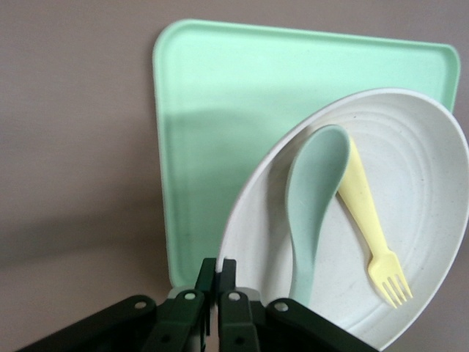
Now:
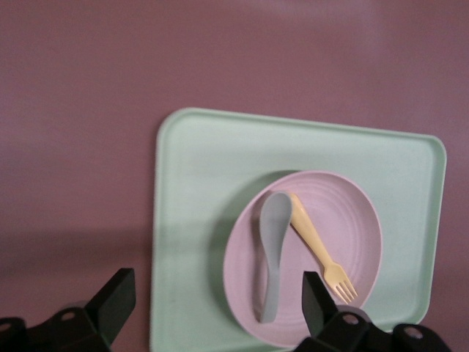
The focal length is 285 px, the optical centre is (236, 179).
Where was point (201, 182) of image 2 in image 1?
[206, 107]
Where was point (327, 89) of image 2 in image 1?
out of view
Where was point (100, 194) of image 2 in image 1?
[97, 126]
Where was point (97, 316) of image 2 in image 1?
on the gripper
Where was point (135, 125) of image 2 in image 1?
[126, 42]
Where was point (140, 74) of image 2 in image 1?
out of view
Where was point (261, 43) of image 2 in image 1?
out of view
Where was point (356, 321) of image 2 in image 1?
on the gripper
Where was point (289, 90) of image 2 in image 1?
out of view
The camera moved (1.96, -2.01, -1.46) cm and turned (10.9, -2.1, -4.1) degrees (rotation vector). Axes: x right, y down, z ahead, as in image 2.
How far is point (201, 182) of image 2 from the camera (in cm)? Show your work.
In image 1: (206, 107)
Lens distortion: small
With the camera's turn undone = (206, 107) rotated by (-10.9, 2.1, 4.1) degrees = (220, 161)
Parallax in y = 161 − 182 = -21 px
Pixels from centre = 161 − 179 = -18 px
Depth = (focal length × move down − pixels from centre × move ahead) / parallax = (285 × (-2.01) − (-18) × (-1.46)) / (-21) = (-572.85 − 26.28) / (-21) = -599.13 / (-21) = 28.5 cm
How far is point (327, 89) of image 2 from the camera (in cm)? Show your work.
In image 1: out of view, so can't triangulate
Depth ≈ 32.1 cm
